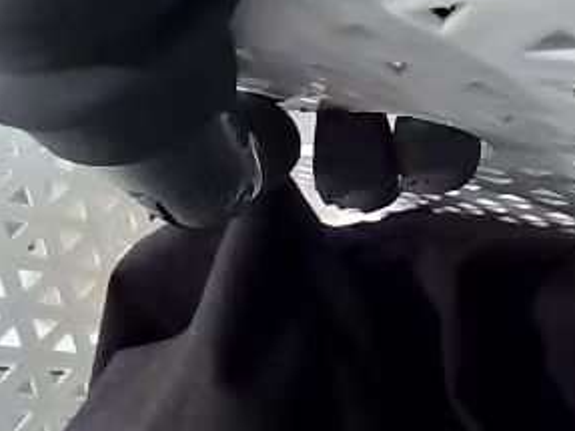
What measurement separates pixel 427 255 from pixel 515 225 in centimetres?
3.2

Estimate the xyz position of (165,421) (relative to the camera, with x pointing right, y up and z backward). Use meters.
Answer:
(-0.021, -0.036, -0.118)

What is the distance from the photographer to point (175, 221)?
9.7 centimetres

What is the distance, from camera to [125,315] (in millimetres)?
161

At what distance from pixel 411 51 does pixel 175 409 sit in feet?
0.26

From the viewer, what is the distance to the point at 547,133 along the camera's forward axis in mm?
95

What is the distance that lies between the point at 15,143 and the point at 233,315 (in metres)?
0.12

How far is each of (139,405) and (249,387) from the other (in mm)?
24

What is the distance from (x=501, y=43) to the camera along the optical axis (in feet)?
0.22

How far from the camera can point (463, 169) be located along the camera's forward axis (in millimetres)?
111

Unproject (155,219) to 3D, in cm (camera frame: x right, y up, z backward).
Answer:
(-4.7, 0.0, -22.8)

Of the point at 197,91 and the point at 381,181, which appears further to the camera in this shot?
the point at 381,181

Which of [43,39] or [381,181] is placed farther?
[381,181]

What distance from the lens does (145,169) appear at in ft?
0.25

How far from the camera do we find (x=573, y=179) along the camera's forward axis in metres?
0.12

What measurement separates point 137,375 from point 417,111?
81mm

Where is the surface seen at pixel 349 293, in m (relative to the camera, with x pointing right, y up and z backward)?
(0.014, -0.017, -0.137)

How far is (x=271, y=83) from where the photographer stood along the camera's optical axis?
0.372 ft

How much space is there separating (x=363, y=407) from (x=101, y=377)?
66 millimetres

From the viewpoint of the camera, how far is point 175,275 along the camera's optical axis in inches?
6.21
